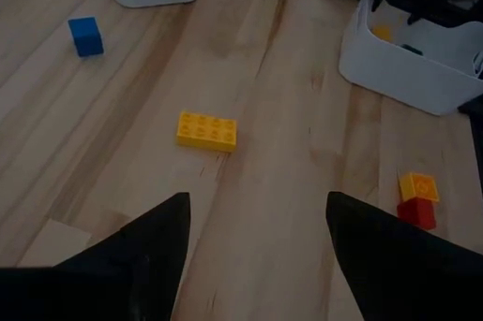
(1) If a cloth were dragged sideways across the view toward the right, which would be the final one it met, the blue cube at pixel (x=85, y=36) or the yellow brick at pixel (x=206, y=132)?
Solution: The yellow brick.
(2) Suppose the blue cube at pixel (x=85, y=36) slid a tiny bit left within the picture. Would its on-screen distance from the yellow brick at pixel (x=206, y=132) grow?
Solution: Yes.
